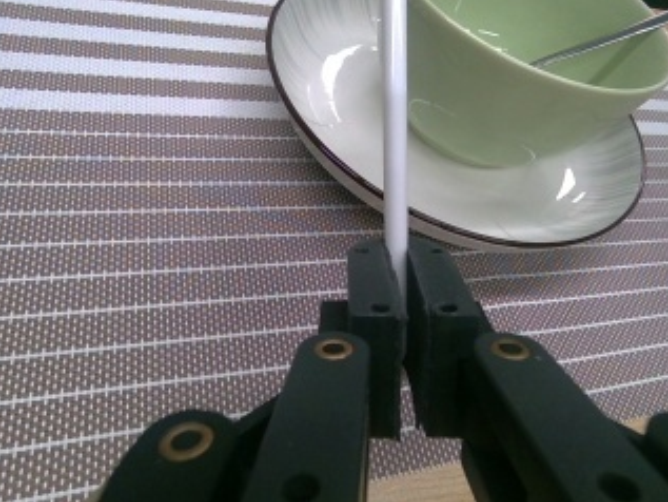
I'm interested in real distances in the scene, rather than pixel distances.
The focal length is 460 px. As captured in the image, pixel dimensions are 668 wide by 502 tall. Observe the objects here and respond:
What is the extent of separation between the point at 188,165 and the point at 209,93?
0.044m

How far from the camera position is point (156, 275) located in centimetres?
15.5

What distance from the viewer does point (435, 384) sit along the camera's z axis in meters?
0.078

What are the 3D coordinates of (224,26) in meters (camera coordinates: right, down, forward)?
(-0.056, -0.115, 0.234)

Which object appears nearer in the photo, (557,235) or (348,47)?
(557,235)

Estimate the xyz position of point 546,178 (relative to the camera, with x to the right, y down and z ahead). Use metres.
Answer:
(0.102, -0.035, 0.215)

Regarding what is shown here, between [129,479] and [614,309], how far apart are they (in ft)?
0.664

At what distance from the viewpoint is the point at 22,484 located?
11.8cm

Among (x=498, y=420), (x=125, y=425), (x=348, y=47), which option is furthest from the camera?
(x=348, y=47)

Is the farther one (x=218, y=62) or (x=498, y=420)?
(x=218, y=62)

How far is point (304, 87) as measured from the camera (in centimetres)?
20.3

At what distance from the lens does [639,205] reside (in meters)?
0.235

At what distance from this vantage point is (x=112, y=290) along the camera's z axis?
0.149 m

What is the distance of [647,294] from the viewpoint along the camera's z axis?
0.666 ft

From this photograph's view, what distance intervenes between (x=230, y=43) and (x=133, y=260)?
0.129 m

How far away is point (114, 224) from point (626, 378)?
0.202 metres

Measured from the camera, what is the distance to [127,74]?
0.201 m

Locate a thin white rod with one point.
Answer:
(390, 125)

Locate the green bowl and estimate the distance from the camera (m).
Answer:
[534, 79], 0.140 m
